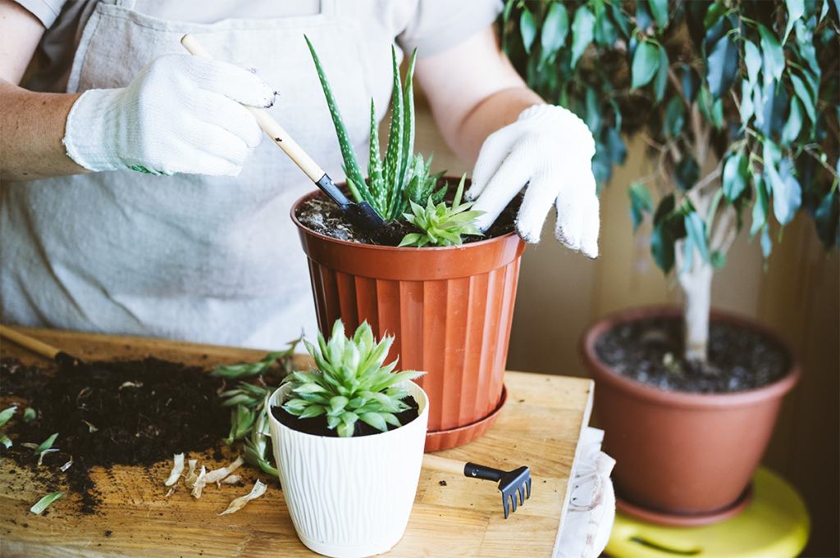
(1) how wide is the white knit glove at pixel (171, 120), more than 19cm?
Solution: No.
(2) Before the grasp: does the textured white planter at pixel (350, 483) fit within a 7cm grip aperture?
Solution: No.
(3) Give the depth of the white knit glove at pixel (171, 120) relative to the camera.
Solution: 99.5cm.
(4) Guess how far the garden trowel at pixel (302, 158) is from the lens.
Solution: 100.4cm.
